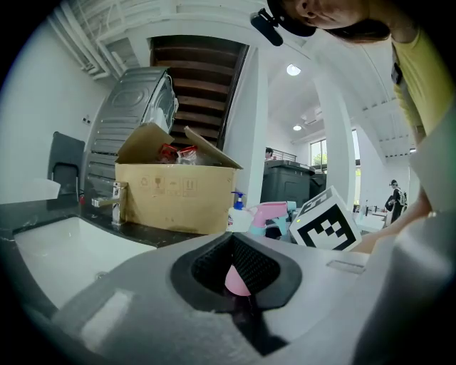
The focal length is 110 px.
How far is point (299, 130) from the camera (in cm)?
568.3
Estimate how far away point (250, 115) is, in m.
0.817
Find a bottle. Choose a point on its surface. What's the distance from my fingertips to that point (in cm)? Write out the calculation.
Where the fingertips would meet: at (236, 230), depth ~ 11.0 cm
Bottle: at (239, 218), depth ~ 30.8 cm
Ahead = object depth - fingertip depth = 30.8 - 11.0 = 19.8 cm
Right of the fingertips ~ 2.3 cm
Down from the fingertips ~ 5.7 cm
Straight-line distance = sqrt(ahead**2 + right**2 + down**2) = sqrt(19.8**2 + 2.3**2 + 5.7**2) = 20.7 cm
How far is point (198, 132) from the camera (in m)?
1.881
